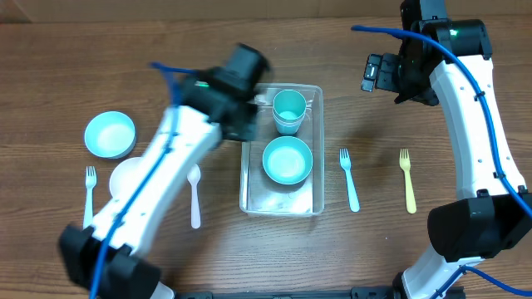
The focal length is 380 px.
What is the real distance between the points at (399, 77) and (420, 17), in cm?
10.8
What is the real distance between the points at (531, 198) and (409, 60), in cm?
26.4
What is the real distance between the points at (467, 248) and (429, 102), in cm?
29.9
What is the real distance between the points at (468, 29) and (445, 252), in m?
0.293
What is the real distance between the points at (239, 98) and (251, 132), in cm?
16.7
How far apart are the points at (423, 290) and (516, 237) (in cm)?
20.8
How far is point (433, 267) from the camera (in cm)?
57.7
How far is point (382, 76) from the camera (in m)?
0.673
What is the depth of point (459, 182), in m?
0.478
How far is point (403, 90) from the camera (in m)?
0.665
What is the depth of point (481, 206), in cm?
42.7
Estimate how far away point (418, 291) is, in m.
0.640
